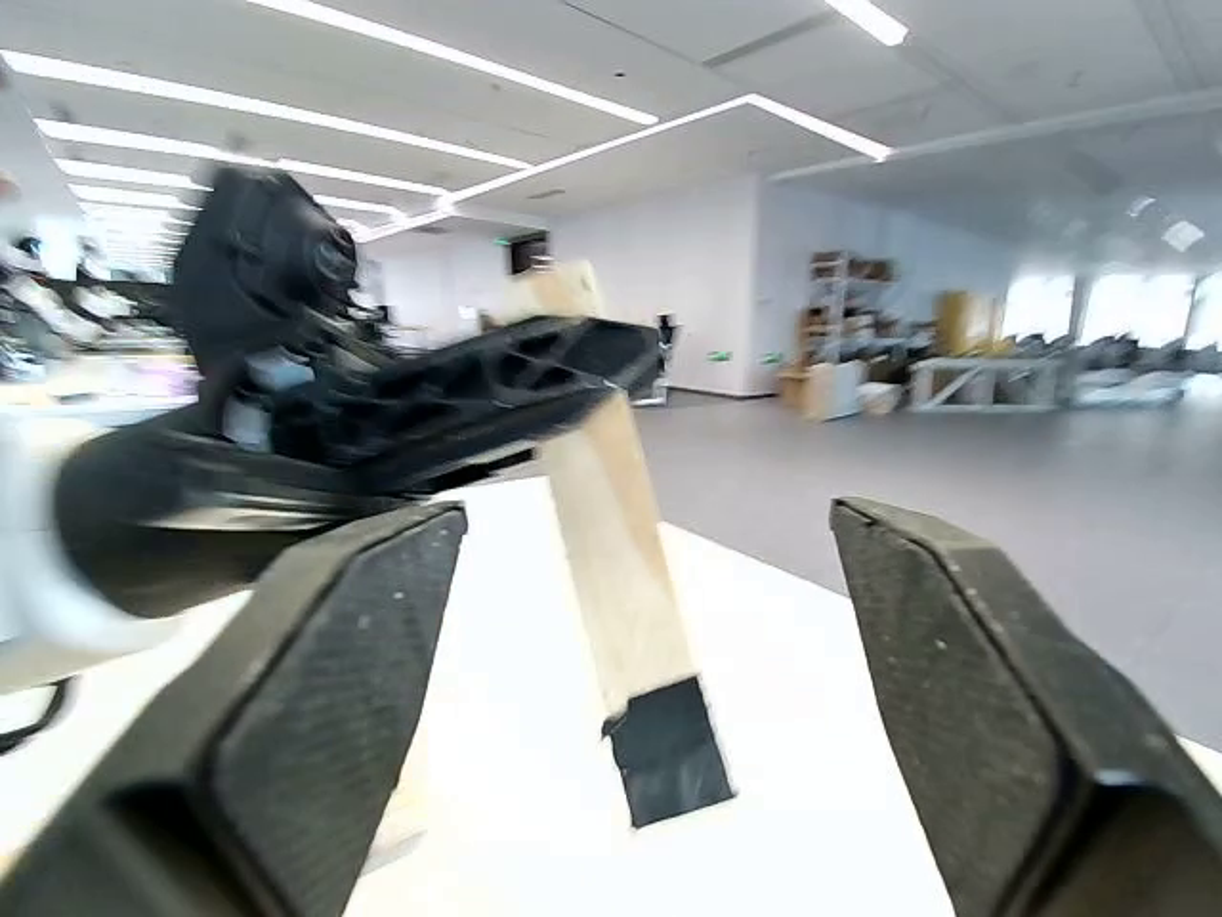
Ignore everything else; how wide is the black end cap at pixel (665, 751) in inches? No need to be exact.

1

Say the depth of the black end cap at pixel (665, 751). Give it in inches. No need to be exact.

6

